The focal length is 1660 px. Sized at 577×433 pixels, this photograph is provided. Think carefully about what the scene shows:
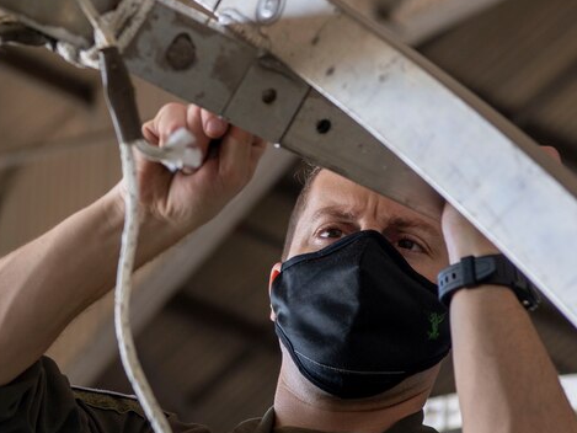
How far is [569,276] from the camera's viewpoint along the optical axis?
7.39 feet

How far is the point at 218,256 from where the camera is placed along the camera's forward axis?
13.8 m

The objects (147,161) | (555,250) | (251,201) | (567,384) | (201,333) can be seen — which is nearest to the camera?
(555,250)

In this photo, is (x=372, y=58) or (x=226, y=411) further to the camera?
(x=226, y=411)

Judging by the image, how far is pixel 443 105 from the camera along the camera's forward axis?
2383 millimetres

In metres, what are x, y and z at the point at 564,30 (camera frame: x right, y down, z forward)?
(2.07, -1.40, 12.57)

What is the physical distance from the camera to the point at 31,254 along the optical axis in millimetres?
3150

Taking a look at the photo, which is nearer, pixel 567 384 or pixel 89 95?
pixel 567 384

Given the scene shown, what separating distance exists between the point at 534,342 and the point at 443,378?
11.8 metres

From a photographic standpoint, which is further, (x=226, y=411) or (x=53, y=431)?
(x=226, y=411)

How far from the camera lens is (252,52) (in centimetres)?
255

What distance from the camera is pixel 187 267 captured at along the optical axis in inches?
481

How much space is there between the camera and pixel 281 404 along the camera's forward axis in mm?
3655

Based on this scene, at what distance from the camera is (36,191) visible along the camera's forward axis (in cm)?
1334

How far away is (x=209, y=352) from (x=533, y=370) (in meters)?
12.0

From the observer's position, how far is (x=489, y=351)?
2691 mm

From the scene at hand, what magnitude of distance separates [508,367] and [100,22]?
86cm

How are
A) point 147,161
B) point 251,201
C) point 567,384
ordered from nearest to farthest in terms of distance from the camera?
1. point 147,161
2. point 567,384
3. point 251,201

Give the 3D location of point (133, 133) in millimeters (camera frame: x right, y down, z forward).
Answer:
(-233, -125, 2500)

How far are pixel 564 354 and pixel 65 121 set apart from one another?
4905 mm

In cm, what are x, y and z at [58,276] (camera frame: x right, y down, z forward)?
(-43, 11, 310)

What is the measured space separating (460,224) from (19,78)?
35.2 ft

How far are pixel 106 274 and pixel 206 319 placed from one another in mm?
11227
